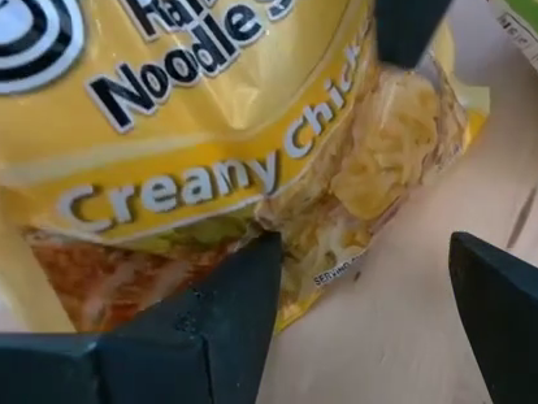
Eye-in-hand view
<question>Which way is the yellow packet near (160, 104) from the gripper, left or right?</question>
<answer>Left</answer>
